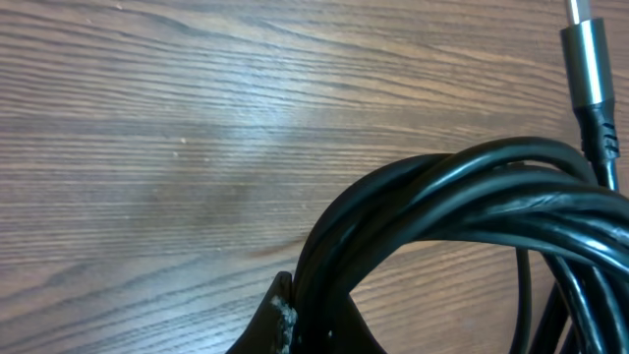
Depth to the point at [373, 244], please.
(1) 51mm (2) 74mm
2
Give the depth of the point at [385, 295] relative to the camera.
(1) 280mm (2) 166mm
1
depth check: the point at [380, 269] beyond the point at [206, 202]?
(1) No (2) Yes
2
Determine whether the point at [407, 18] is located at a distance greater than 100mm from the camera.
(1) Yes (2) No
1
